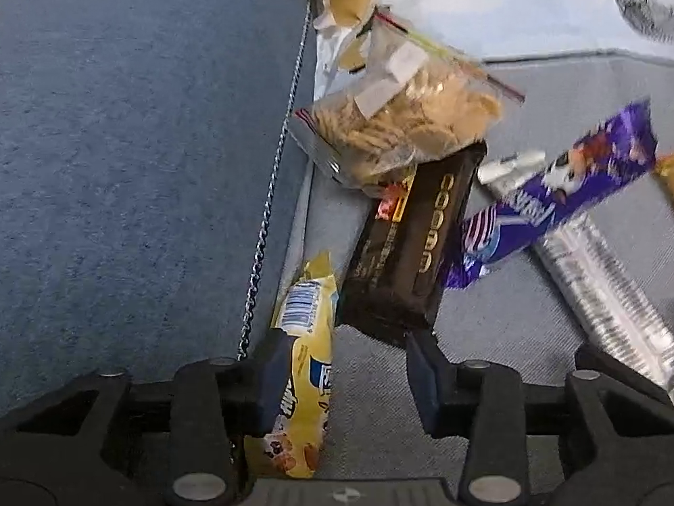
Checking: how far is the dark brown biscuit pack from my camera right now, in m?
0.220 meters
Checking: how far is the purple wrapper from my camera right now, in m?
0.175 meters
Checking: how far is the yellow snack packet from my camera right now, in m?
0.169 meters
Set the gripper width for the purple wrapper: how wide is it, in m?
0.023 meters
